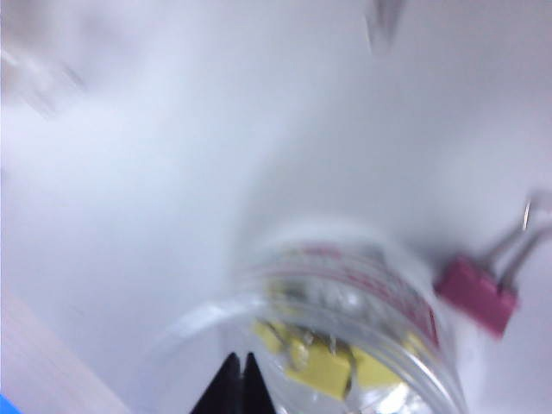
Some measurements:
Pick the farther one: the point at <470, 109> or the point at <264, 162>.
The point at <264, 162>, it's more distant.
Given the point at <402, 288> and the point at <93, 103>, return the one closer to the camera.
Closer: the point at <402, 288>
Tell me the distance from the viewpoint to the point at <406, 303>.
That's 15.3 cm.
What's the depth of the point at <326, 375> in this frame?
It's 16.1 cm away.
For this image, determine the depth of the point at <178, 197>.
Maybe 17.5 cm.
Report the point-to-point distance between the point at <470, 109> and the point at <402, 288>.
That's roughly 7.0 cm.
